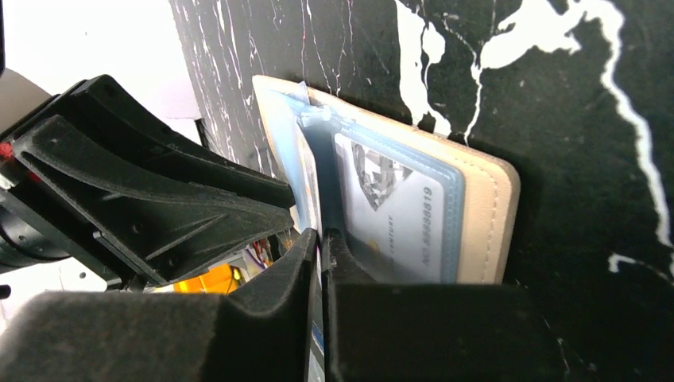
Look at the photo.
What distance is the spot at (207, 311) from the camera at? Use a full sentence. From where the picture was taken, the spot at (207, 311) is about 35 millimetres away.
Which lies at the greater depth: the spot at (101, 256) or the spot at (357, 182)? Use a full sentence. In this photo, of the spot at (101, 256) and the spot at (357, 182), the more distant one is the spot at (101, 256).
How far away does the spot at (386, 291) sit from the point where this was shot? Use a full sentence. Looking through the camera, the spot at (386, 291) is about 33 millimetres away.
